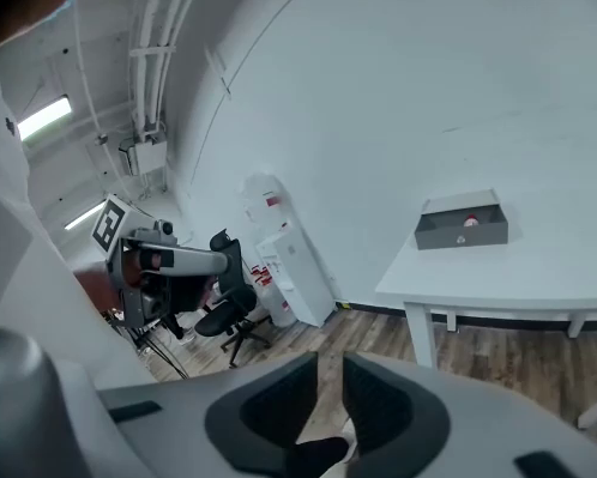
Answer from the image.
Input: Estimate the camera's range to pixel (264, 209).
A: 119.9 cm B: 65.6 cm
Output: A
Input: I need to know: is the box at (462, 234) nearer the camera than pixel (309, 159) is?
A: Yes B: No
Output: A
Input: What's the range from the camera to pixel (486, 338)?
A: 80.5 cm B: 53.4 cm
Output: B
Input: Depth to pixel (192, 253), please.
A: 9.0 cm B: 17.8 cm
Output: B
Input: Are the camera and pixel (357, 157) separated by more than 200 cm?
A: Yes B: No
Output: B
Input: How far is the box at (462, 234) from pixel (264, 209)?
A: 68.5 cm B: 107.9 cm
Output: B
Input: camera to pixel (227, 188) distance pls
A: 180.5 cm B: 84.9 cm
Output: A
